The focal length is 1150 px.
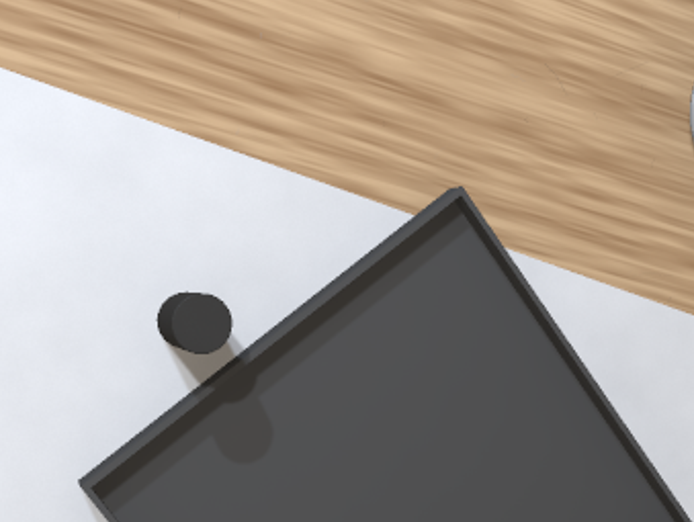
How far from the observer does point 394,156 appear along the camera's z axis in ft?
1.45

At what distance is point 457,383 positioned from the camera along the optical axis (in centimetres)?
44.4

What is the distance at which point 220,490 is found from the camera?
16.37 inches

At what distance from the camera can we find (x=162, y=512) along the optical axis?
0.41 metres

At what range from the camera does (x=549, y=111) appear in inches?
18.24

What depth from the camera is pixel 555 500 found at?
0.46 m
